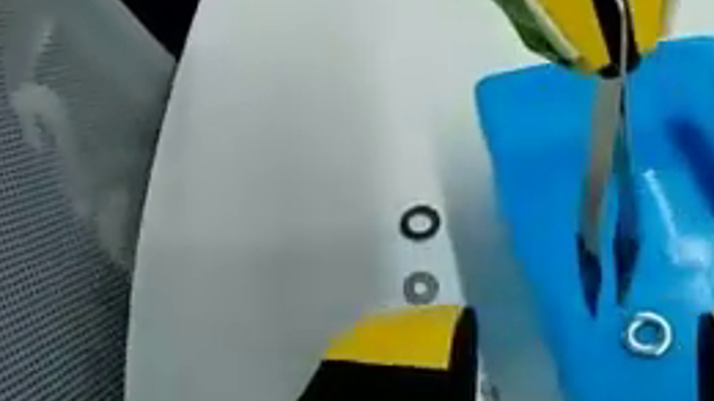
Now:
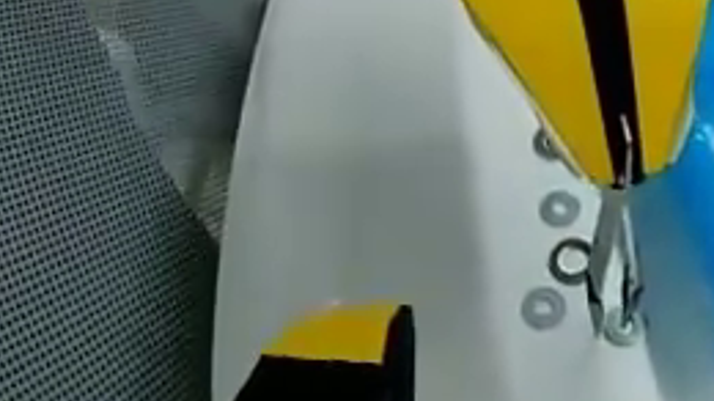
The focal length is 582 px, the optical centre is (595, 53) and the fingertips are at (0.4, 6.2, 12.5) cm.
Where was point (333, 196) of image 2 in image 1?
[231, 293]
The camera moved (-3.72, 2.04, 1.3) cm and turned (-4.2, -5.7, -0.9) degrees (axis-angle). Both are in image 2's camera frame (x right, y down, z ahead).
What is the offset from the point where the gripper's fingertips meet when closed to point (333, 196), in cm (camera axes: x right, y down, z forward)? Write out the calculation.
Match in image 1: (231, 293)
Lens distortion: too large to triangulate
Depth ≈ 22.9 cm
Right of the camera ≈ -11.3 cm
Down from the camera ≈ 6.2 cm
Offset = (right, down, depth) - fingertips = (-11.3, 6.2, 22.9) - (0.4, 6.2, 12.5) = (-11.7, 0.0, 10.4) cm
Is that point where the fingertips would close? no
